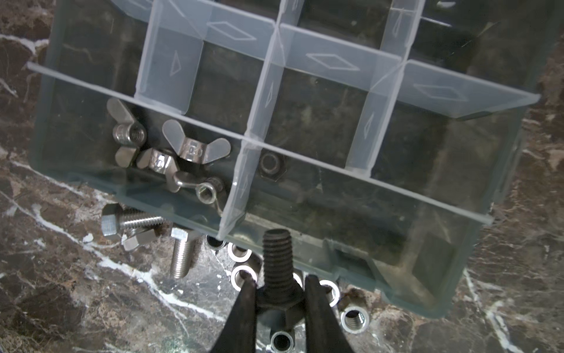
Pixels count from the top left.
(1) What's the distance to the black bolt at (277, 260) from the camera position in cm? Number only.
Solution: 8.4
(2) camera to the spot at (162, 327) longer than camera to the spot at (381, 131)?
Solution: Yes
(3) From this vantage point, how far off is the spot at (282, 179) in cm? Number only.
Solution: 17.3
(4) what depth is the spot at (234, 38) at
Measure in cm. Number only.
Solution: 14.5
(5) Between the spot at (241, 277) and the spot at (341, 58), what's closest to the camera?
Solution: spot at (341, 58)
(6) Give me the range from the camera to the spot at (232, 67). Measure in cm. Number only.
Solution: 17.0
